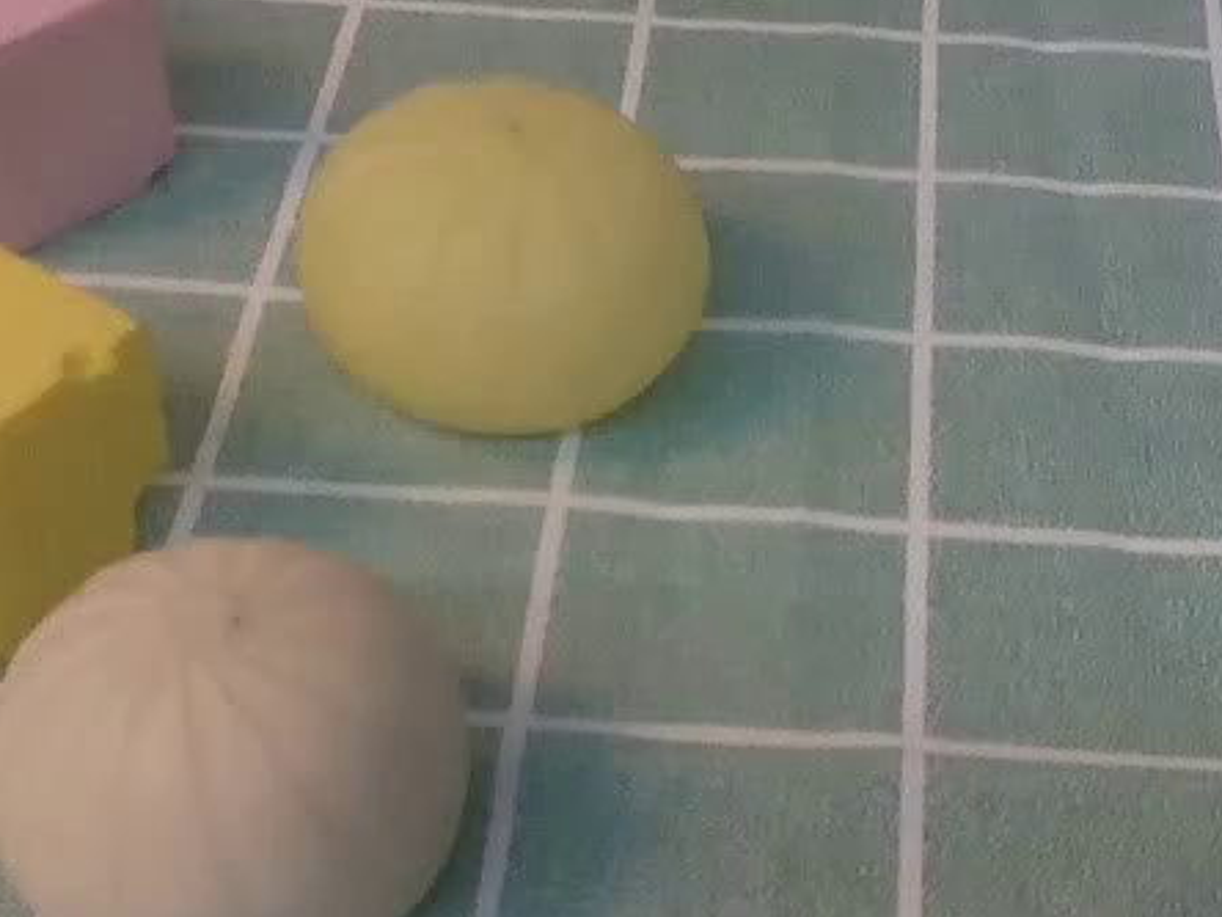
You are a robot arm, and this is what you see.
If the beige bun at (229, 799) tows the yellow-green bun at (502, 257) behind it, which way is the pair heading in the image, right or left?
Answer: Left.
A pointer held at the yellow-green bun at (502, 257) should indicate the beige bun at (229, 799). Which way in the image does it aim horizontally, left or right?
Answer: Left.
